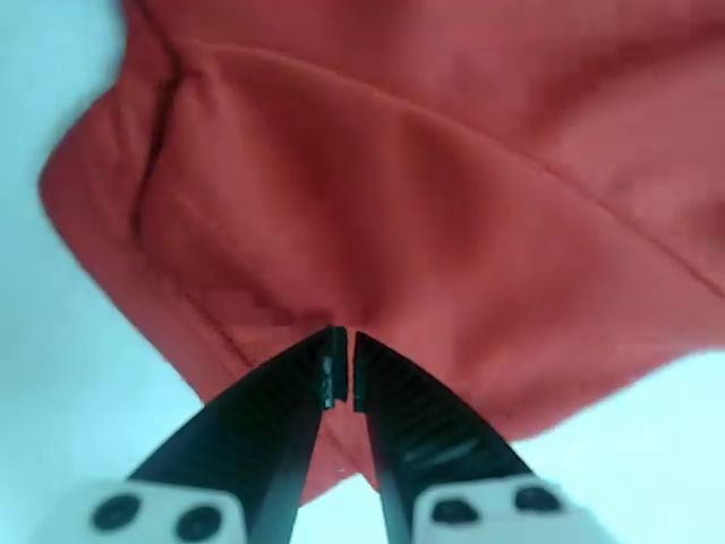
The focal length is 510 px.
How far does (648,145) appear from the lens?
5.09 inches

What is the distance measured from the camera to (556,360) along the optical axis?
142 millimetres

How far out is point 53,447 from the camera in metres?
0.149

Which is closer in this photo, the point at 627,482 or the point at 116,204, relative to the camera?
the point at 116,204

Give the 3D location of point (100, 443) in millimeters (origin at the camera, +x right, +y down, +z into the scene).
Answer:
(-80, 50, 149)

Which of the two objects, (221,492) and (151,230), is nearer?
(221,492)

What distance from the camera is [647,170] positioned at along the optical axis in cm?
13.1

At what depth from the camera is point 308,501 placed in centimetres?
15.8

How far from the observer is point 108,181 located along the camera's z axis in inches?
5.01

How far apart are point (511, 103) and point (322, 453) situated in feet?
0.357

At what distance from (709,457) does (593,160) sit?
3.88 inches

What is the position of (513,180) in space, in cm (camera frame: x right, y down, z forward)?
(3.5, -2.3, 13.0)

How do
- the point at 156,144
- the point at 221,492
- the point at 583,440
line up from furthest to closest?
1. the point at 583,440
2. the point at 156,144
3. the point at 221,492

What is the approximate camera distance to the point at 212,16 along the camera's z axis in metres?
0.117

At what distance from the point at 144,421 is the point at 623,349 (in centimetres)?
13.7

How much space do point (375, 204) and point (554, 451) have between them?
0.091m

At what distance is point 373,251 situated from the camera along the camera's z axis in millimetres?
134

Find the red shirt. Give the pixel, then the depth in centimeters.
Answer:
(429, 193), 13.0 centimeters
